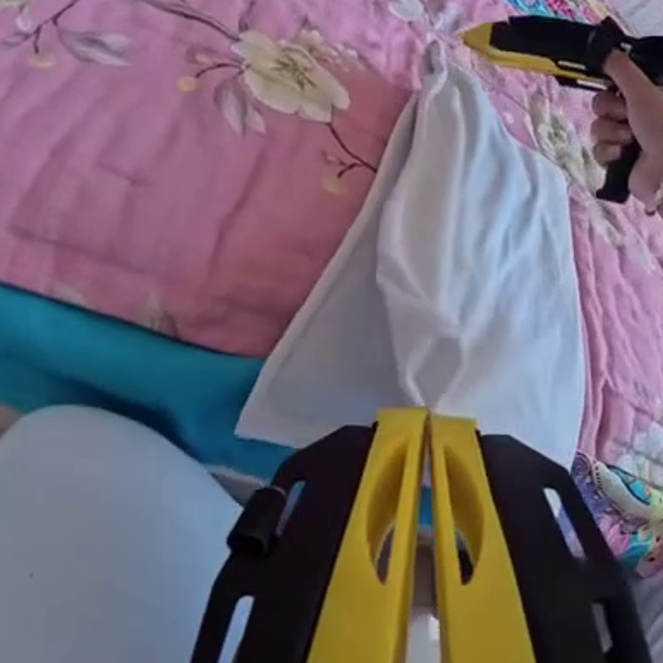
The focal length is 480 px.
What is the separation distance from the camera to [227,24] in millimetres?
380

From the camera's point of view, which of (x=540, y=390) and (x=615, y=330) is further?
(x=615, y=330)

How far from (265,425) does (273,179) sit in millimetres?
172

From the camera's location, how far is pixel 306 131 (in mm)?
379

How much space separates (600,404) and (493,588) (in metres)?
0.437

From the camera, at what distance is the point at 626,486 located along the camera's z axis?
0.415m

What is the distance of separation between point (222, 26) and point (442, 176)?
23.4 centimetres

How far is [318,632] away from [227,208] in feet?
0.959

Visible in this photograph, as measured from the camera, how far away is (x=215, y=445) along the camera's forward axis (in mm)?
299

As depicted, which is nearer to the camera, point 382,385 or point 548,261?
point 382,385

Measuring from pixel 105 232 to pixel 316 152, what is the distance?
6.80 inches

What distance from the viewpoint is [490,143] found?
1.572 ft

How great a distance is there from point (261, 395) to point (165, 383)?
5.8 cm

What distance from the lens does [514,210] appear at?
1.537ft

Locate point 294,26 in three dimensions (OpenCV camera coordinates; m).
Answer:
(-0.046, -0.289, 0.423)

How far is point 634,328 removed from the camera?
51.5 centimetres

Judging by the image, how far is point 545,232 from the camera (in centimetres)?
48.6

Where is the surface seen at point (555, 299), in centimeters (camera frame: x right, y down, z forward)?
(21.9, -3.7, 44.7)

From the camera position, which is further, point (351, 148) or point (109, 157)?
point (351, 148)

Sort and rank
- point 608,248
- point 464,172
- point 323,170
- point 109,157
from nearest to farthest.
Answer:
point 109,157 → point 323,170 → point 464,172 → point 608,248

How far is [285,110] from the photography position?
0.376 m

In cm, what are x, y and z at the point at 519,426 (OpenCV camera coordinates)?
(15.2, 7.6, 36.7)

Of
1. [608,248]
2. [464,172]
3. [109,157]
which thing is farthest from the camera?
[608,248]
